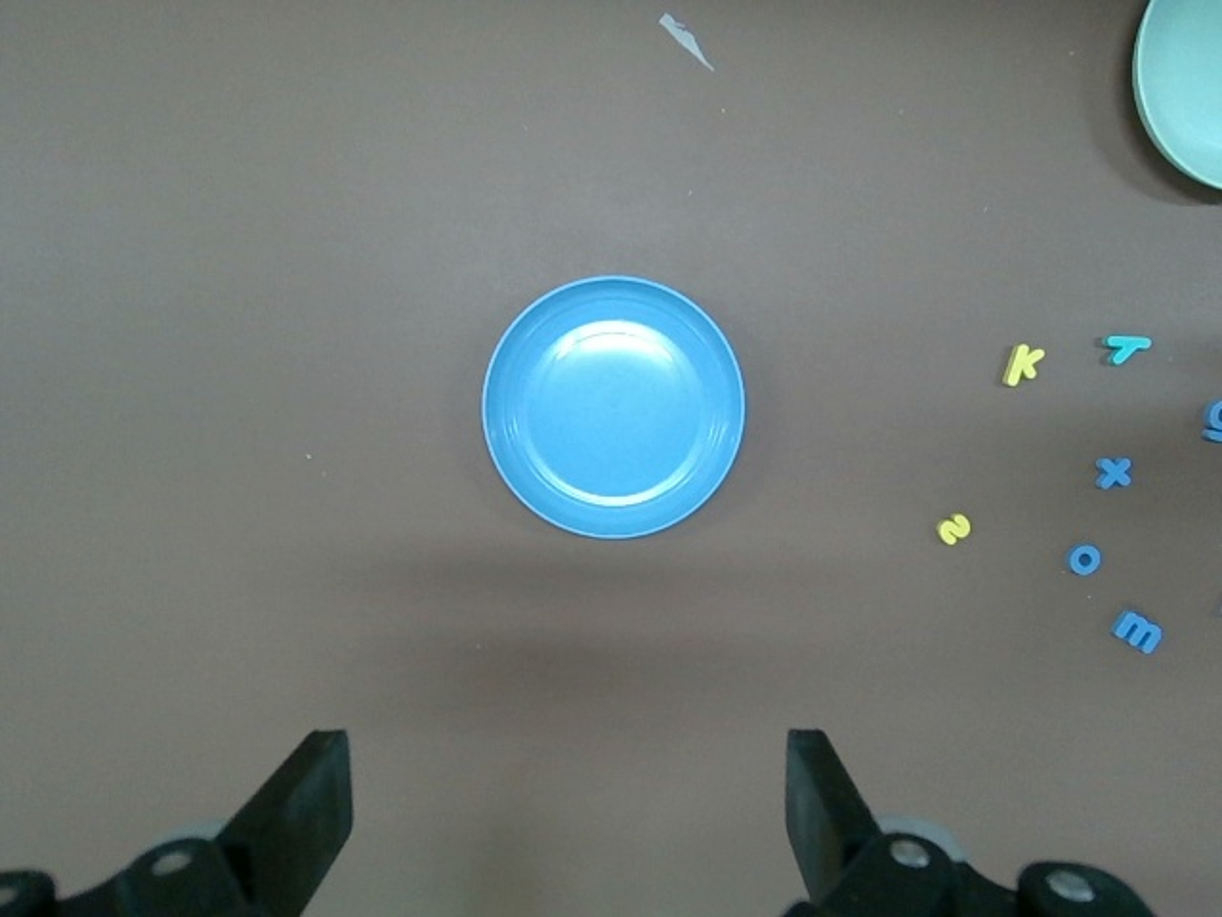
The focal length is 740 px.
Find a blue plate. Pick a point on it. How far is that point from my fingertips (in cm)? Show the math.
Where the fingertips would meet: pixel (570, 746), depth ≈ 16.4 cm
Blue plate: pixel (613, 409), depth ≈ 57.5 cm
Ahead = object depth − fingertip depth = 57.5 − 16.4 = 41.1 cm
Right of the fingertips ≈ 0.8 cm
Down from the fingertips ≈ -10.6 cm
Total distance = √(ahead² + right² + down²) = √(41.1² + 0.8² + (-10.6)²) = 42.5 cm
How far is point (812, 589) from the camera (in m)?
0.603
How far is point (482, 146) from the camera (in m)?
0.555
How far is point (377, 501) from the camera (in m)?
0.585
